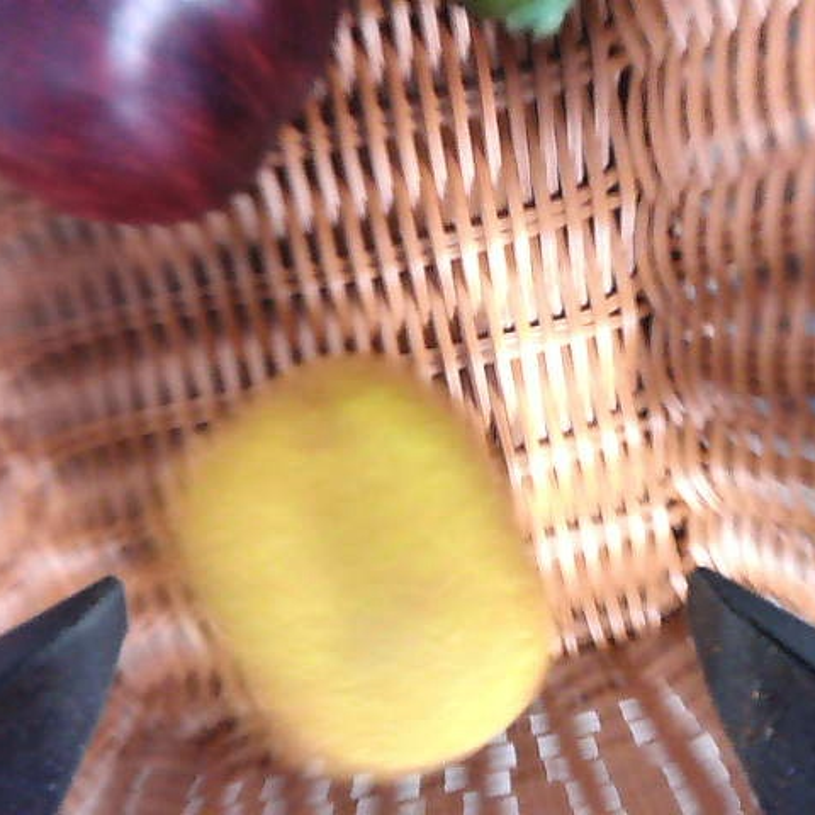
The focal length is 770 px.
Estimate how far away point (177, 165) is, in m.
0.110
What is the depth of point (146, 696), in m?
0.177
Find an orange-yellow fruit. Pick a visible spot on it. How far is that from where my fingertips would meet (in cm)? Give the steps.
Where the fingertips would meet: pixel (416, 593), depth ≈ 12.3 cm
Orange-yellow fruit: pixel (365, 569), depth ≈ 11.6 cm
Forward = object depth - fingertip depth = 11.6 - 12.3 = -0.7 cm
Right of the fingertips ≈ -0.8 cm
Down from the fingertips ≈ -0.5 cm
Distance = sqrt(forward^2 + right^2 + down^2) = sqrt((-0.7)^2 + (-0.8)^2 + (-0.5)^2) = 1.2 cm
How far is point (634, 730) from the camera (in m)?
0.159
